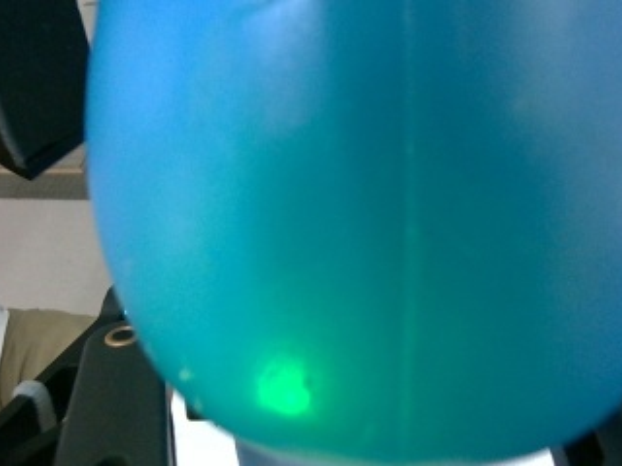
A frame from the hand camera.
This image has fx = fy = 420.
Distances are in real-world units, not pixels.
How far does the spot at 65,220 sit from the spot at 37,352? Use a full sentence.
The Euclidean distance from the spot at 37,352 to the spot at 65,220 measures 3.5 ft.
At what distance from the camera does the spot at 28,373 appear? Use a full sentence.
The distance between the lens and the spot at 28,373 is 1.3 ft.
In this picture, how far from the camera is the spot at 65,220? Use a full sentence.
The spot at 65,220 has a depth from the camera of 4.4 ft.
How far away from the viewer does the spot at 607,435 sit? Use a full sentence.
The spot at 607,435 appears at a camera distance of 0.2 ft.
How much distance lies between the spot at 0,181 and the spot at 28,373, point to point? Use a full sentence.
The spot at 28,373 lies at a distance from the spot at 0,181 of about 4.7 ft.
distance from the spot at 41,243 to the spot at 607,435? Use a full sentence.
Taking depth into account, the spot at 41,243 and the spot at 607,435 are 4.9 ft apart.
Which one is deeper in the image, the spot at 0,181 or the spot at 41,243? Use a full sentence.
Depth comparison of the spot at 41,243 and the spot at 0,181: the farther is the spot at 0,181.
